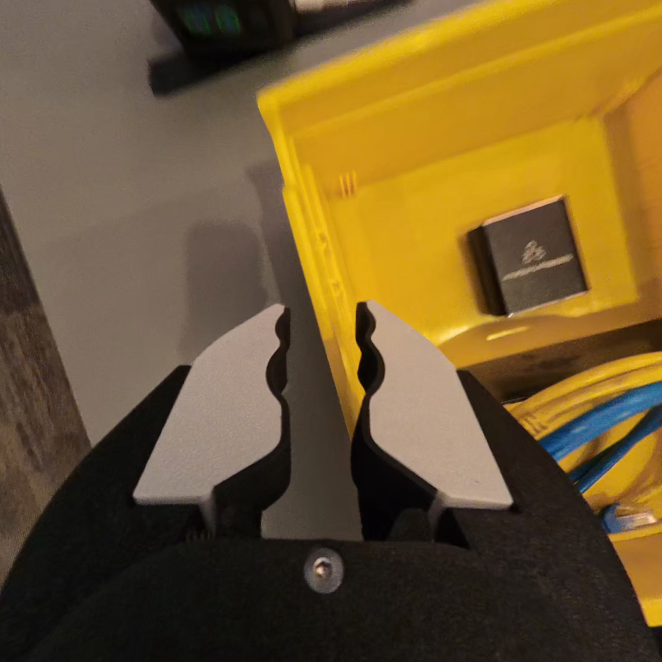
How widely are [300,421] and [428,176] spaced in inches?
7.29

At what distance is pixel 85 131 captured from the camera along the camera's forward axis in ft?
0.778

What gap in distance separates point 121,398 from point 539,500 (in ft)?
0.903

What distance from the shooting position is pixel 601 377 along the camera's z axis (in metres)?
0.139

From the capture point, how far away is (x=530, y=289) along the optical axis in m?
0.199

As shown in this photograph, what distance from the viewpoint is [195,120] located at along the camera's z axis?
9.03 inches

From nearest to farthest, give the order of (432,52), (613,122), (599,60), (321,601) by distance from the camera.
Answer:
(321,601) → (432,52) → (599,60) → (613,122)

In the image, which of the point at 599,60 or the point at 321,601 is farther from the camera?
the point at 599,60

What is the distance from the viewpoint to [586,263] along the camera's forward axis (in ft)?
0.707

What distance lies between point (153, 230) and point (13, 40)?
0.162 metres

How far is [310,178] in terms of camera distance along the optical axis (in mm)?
168

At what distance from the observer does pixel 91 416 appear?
258 millimetres

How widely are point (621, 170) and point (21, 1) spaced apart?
40.8cm

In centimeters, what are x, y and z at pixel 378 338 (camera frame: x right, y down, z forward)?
(1.5, 0.2, 10.6)

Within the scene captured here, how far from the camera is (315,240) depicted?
0.469ft

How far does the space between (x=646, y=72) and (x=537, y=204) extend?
2.94 inches

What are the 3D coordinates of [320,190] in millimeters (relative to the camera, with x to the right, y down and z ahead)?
(-6, -79, 192)

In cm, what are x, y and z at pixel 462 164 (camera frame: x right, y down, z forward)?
(8.2, -10.5, 21.5)

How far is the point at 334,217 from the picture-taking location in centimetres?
22.5

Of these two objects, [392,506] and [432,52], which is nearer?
[392,506]

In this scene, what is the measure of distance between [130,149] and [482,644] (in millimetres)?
299

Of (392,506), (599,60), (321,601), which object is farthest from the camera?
(599,60)

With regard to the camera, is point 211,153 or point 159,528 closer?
point 159,528
